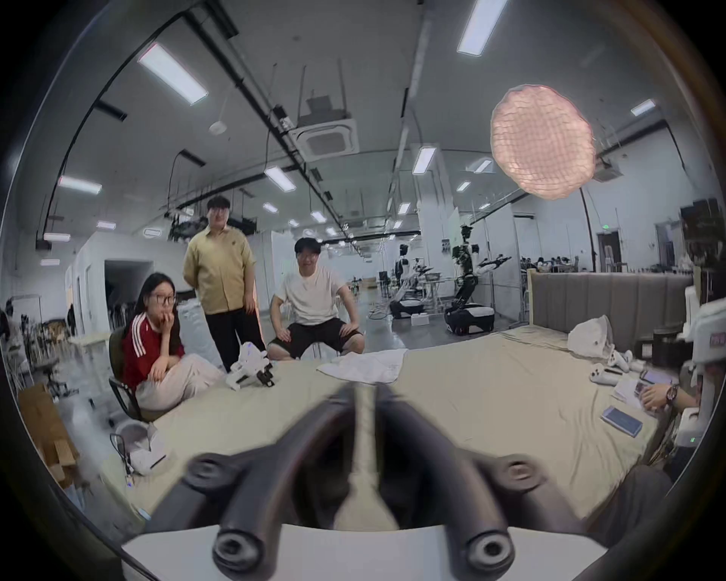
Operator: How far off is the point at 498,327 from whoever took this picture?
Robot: It's 274.5 cm away.
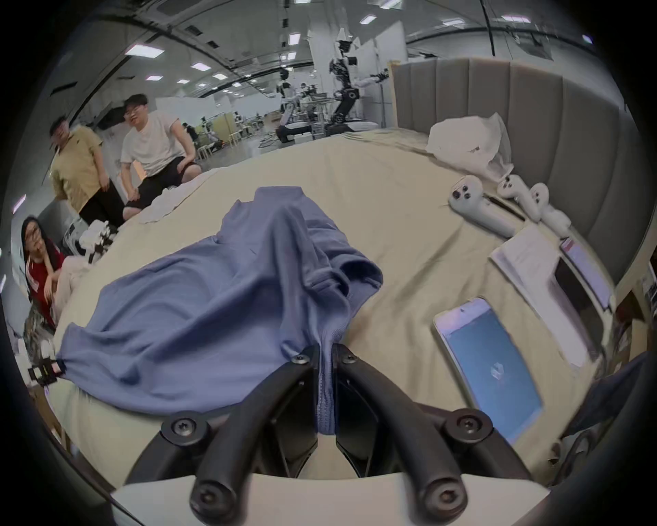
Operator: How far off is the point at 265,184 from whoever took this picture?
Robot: It's 46.9 cm away.
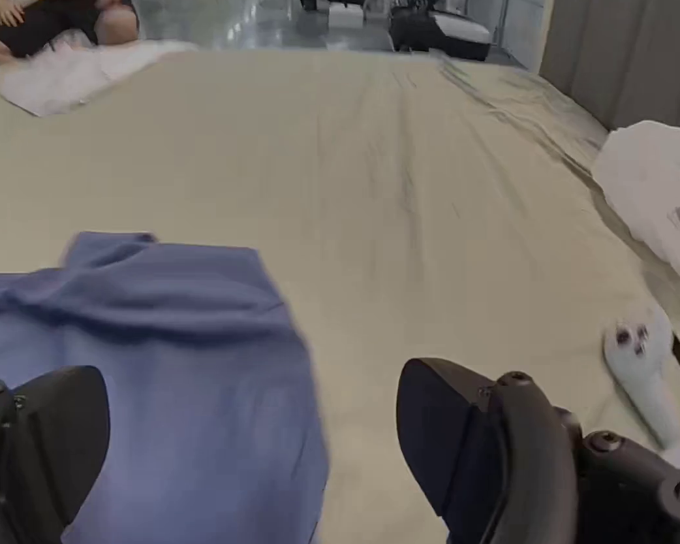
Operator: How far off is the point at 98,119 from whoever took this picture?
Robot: It's 45.5 cm away.
